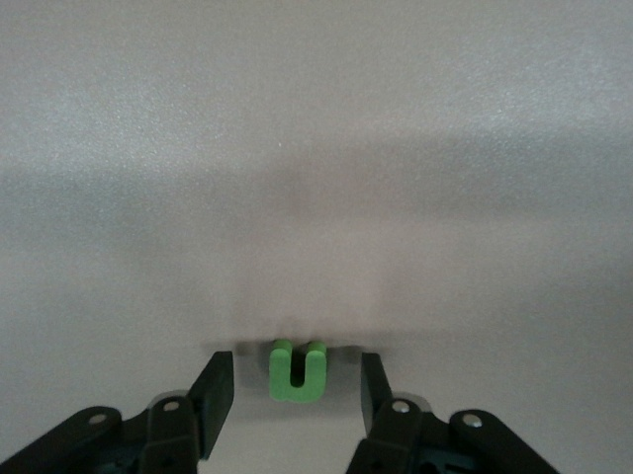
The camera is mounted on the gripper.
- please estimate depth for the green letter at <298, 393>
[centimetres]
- Approximately 15.6 cm
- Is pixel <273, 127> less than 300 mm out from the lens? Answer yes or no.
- Yes
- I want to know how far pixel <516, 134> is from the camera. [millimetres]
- Approximately 139 mm
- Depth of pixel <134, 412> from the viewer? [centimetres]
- Approximately 17.0 cm
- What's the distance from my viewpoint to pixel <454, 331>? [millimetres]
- Approximately 156 mm
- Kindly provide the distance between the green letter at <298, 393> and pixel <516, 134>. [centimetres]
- Approximately 13.0 cm
